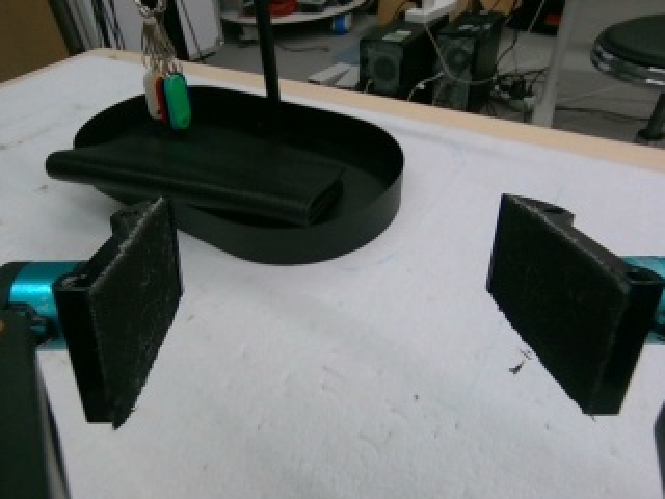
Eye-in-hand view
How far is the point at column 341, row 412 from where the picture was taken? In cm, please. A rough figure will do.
21

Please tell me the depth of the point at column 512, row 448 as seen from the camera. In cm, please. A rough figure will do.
19

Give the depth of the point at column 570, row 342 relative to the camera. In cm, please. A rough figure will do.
9

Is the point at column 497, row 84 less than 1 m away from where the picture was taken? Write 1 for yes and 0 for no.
0

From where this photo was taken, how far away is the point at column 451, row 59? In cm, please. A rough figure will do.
159

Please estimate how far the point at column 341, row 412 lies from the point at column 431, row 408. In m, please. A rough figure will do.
0.04

